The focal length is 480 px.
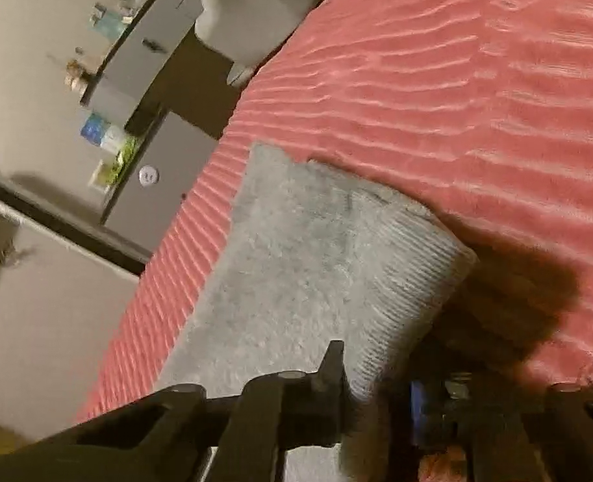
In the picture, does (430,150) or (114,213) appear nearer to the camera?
(430,150)

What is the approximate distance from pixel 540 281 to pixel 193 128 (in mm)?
1495

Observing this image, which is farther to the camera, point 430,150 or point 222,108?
point 222,108

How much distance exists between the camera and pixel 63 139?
1.711 metres

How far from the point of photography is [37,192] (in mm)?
1721

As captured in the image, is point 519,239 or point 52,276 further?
point 52,276

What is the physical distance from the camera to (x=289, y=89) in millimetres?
448

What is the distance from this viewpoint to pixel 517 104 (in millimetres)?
175

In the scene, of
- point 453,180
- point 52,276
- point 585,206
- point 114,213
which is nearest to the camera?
point 585,206

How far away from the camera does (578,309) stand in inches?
5.23

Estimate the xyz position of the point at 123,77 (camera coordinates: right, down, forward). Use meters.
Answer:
(-0.565, -0.512, 1.419)

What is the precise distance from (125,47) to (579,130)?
1.526m

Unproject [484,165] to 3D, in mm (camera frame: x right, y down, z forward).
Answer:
(74, -31, 181)

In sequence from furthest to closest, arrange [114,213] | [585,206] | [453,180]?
[114,213] > [453,180] > [585,206]

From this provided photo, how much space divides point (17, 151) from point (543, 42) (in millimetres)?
1941

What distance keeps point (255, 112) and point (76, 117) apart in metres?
1.489

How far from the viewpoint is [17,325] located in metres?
1.878

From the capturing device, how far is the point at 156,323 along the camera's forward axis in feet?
1.483

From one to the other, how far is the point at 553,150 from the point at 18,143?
1.953 metres

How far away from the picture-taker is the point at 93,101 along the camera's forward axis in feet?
4.857

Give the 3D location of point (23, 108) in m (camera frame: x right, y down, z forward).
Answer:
(-1.088, -0.505, 1.630)

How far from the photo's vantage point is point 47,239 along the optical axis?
1857 mm

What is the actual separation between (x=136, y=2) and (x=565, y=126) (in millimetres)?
1696
